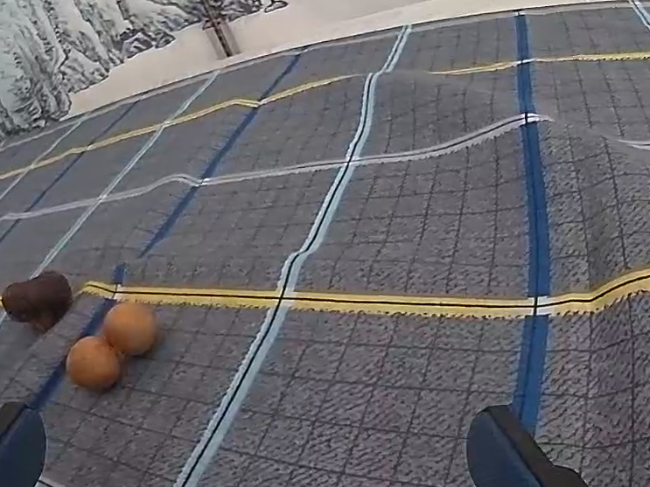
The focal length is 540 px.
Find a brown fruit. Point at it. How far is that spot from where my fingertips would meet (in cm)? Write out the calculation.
Where the fingertips would meet: pixel (257, 402), depth ≈ 12.9 cm
Brown fruit: pixel (131, 330), depth ≈ 22.9 cm
Forward = object depth - fingertip depth = 22.9 - 12.9 = 10.0 cm
Right of the fingertips ≈ -5.4 cm
Down from the fingertips ≈ -0.3 cm
Straight-line distance = √(forward² + right² + down²) = √(10.0² + (-5.4)² + (-0.3)²) = 11.4 cm
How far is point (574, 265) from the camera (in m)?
0.171
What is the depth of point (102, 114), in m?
0.618
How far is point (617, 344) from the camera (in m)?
0.140
